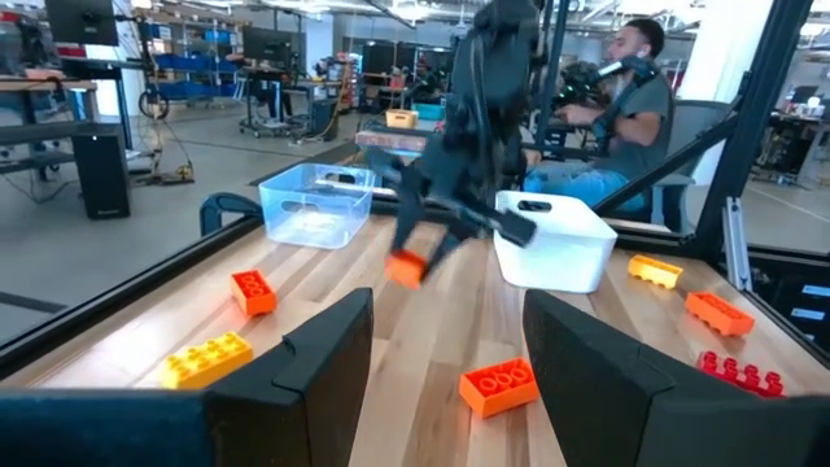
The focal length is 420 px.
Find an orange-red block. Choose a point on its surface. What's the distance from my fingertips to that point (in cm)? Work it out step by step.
Where the fingertips would meet: pixel (457, 311), depth ≈ 11.0 cm
Orange-red block: pixel (497, 388), depth ≈ 34.5 cm
Ahead = object depth − fingertip depth = 34.5 − 11.0 = 23.5 cm
Right of the fingertips ≈ 5.5 cm
Down from the fingertips ≈ 10.5 cm
Total distance = √(ahead² + right² + down²) = √(23.5² + 5.5² + 10.5²) = 26.3 cm
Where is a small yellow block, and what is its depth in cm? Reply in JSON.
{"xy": [197, 367], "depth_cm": 33.1}
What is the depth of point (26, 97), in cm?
273.8
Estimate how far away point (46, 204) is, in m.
2.94
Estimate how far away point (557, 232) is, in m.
0.53
